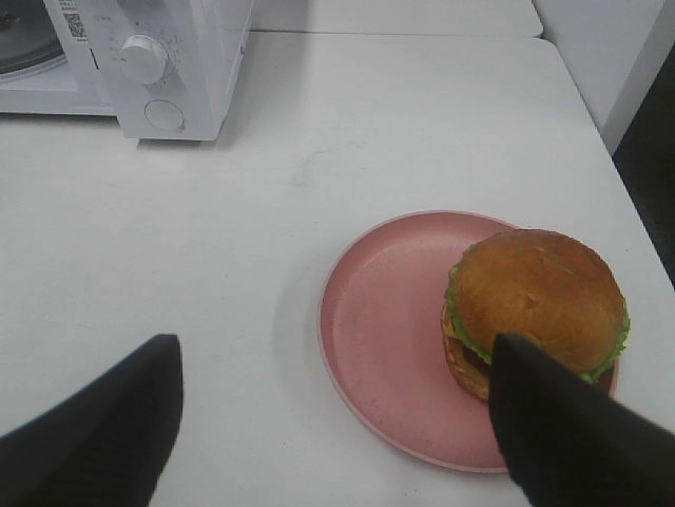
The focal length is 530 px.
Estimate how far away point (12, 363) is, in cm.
37.7
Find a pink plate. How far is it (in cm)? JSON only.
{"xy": [381, 337], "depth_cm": 38.2}
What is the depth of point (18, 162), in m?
0.518
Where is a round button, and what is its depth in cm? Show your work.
Position in the image: (162, 113)
Edge pixels: (144, 112), (183, 118)
Size in the image = sqrt((183 - 144)^2 + (118 - 112)^2) = 39 px
Actual size ≈ 3.5 cm
Depth = focal length * actual size / size in the image = 530 * 3.5 / 39 = 47.6 cm
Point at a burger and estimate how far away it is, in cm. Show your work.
Position in the image: (535, 284)
Edge pixels: (441, 323), (621, 295)
Size in the image = sqrt((621 - 441)^2 + (323 - 295)^2) = 182 px
Actual size ≈ 10.4 cm
Depth = focal length * actual size / size in the image = 530 * 10.4 / 182 = 30.3 cm
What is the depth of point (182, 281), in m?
0.424
